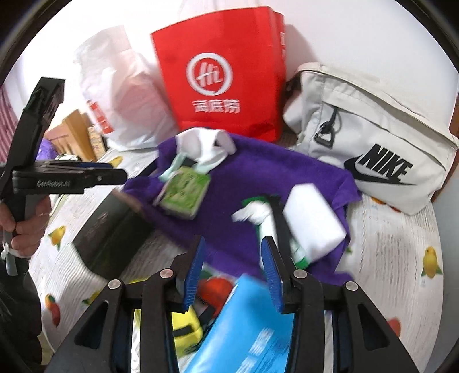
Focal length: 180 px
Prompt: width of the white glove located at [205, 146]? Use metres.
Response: 0.081 m

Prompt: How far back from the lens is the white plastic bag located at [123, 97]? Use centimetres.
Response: 27.8 cm

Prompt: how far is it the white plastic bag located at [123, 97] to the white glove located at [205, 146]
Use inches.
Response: 8.5 in

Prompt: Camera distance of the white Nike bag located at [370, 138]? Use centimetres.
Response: 18.5 cm

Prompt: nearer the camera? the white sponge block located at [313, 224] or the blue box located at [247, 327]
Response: the blue box

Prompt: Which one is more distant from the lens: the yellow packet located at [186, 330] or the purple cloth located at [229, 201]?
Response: the purple cloth

